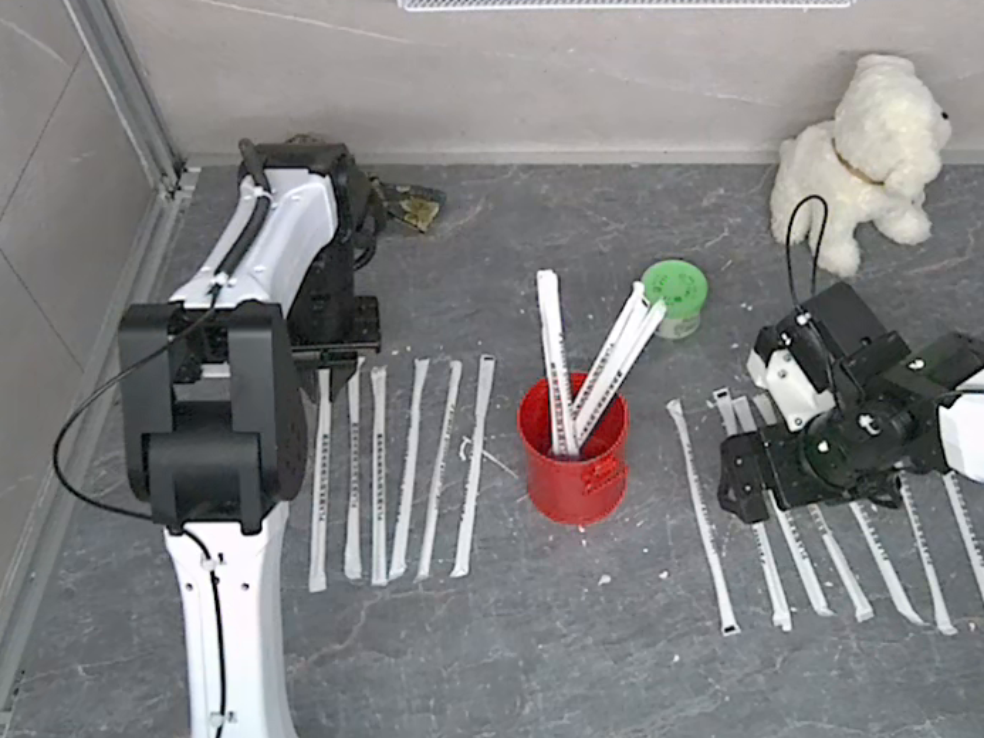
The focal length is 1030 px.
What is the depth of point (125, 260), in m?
1.21
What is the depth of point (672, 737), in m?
0.83
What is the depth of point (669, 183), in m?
1.21
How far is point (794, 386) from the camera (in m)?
0.76
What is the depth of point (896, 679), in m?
0.85
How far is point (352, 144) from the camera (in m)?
1.26
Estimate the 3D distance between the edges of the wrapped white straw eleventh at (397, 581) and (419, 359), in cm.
22.1
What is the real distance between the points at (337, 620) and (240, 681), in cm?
25.7
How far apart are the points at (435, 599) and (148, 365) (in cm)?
39.4
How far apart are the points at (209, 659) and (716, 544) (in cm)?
44.8
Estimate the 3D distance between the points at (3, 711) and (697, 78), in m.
0.90
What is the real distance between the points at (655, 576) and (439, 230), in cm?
46.7
